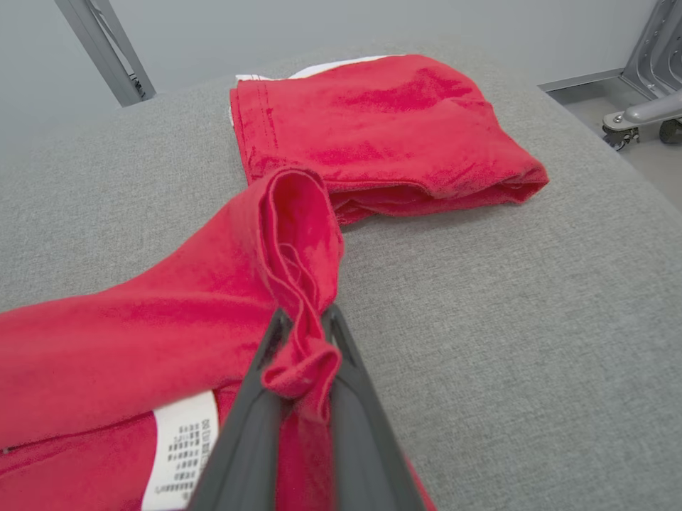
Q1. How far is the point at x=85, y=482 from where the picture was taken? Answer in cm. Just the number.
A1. 11.7

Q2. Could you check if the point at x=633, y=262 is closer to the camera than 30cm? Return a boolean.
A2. true

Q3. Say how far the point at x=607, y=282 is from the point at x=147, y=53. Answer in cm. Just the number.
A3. 68.3

